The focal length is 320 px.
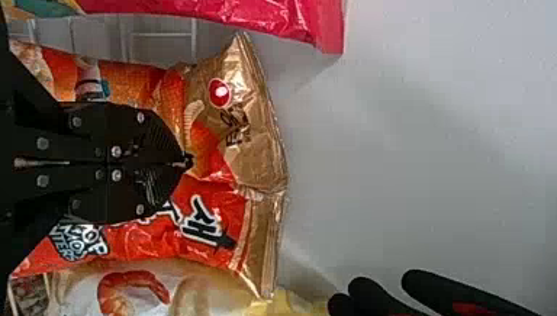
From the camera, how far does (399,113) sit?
174 millimetres

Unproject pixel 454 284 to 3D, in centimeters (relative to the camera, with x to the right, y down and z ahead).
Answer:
(7.7, 5.6, 13.6)

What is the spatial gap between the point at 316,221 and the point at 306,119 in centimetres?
7.0

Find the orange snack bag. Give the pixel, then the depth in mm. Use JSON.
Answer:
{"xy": [157, 245], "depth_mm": 208}

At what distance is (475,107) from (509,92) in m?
0.015

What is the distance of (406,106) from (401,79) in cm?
1.5

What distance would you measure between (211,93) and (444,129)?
0.420 ft

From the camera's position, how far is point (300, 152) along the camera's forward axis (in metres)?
0.210

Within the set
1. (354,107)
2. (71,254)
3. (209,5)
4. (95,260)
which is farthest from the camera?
(95,260)

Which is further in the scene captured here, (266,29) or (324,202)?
(324,202)

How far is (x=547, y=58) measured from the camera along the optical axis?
139 millimetres

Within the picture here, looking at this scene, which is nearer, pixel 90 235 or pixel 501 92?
pixel 501 92

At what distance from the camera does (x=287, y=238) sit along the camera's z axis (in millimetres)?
231

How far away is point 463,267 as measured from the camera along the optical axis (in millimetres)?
176

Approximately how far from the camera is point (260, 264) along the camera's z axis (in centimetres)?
19.5

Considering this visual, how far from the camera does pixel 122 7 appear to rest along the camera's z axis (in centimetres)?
15.1

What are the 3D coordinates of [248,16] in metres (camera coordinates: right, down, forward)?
(-0.014, -0.067, 0.148)

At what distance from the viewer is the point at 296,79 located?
0.654 feet
